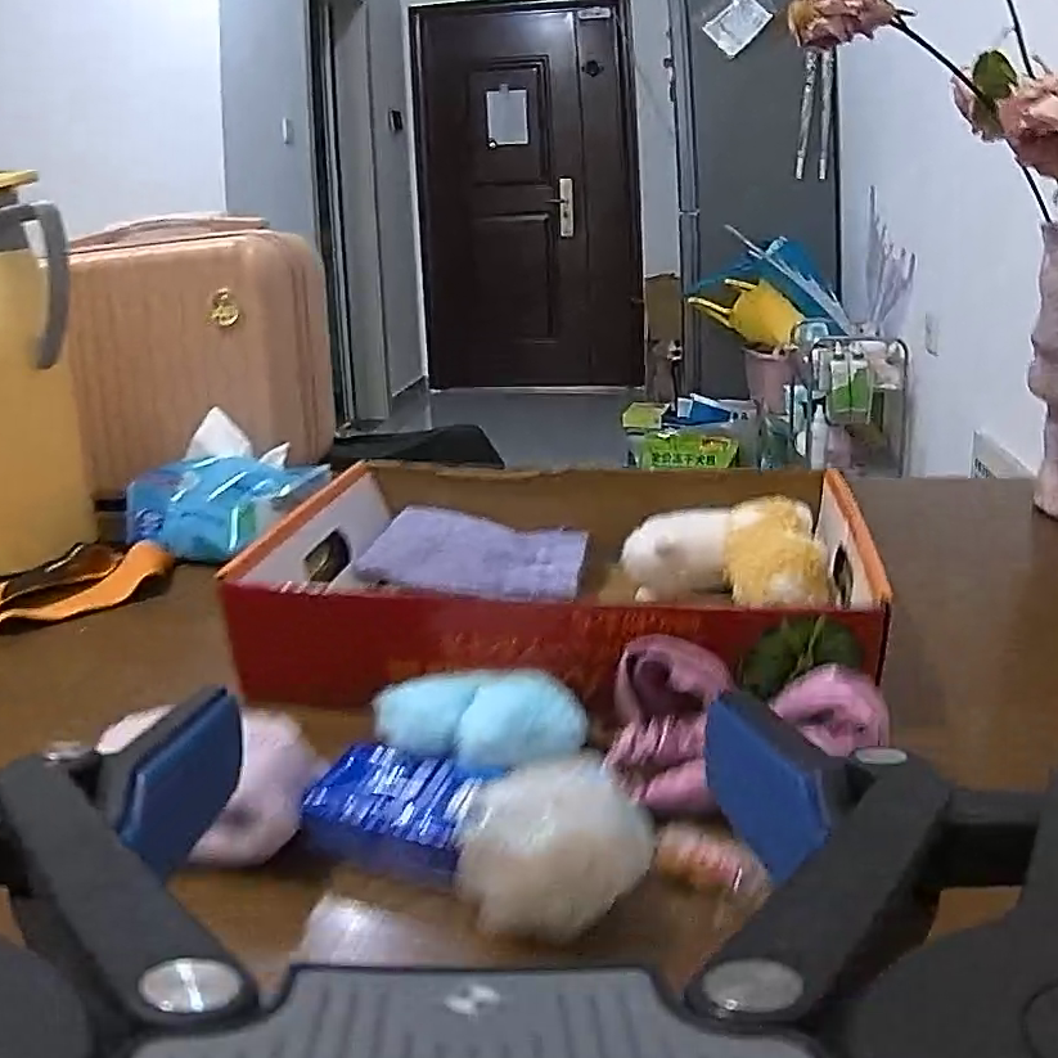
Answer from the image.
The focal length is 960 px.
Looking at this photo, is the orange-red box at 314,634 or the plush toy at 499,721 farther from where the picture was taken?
orange-red box
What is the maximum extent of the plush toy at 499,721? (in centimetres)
8.9
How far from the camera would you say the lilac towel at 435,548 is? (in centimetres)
61.3
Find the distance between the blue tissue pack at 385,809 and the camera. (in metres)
0.352
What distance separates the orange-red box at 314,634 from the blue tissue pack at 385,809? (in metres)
0.134
